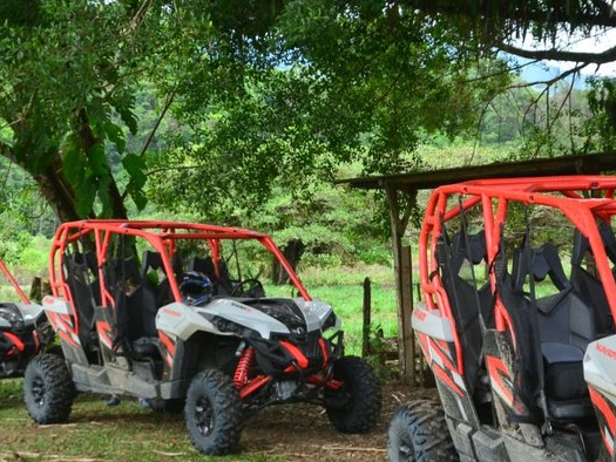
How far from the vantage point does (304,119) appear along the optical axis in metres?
12.1

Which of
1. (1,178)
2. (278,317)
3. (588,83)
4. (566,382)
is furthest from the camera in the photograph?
(1,178)

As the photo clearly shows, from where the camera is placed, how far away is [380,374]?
44.0 ft

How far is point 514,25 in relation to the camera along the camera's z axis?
39.7 ft

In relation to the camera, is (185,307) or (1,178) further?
(1,178)

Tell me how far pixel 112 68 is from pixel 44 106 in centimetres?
69

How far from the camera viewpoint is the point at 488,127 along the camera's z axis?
59.6 ft

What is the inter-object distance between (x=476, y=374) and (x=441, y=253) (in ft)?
2.35

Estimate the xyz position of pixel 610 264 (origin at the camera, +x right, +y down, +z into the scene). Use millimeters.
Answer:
(1459, 163, 6087)

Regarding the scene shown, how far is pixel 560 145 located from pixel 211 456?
29.8 feet

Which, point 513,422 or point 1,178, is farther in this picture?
point 1,178

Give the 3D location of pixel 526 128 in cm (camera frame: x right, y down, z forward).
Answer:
(271, -128, 1572)

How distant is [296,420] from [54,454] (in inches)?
91.8

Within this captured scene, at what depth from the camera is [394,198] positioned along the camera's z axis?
12618 mm

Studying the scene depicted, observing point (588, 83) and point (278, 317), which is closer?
point (278, 317)

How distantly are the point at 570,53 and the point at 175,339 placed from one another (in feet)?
19.3

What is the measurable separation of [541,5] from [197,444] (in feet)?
18.0

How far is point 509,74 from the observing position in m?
15.8

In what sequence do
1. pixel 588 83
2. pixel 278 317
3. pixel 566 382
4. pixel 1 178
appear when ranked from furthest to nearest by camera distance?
pixel 1 178 → pixel 588 83 → pixel 278 317 → pixel 566 382

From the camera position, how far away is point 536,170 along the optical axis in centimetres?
1173

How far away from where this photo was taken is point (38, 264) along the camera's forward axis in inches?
1070

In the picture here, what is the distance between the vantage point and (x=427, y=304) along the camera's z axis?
718 centimetres

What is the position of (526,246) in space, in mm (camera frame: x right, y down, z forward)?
(1113, 82, 6427)
